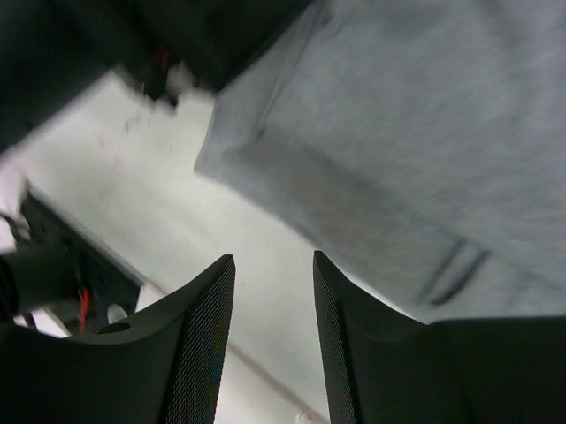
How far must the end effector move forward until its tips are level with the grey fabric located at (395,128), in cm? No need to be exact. about 6 centimeters
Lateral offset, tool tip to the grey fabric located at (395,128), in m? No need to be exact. 0.06 meters to the right
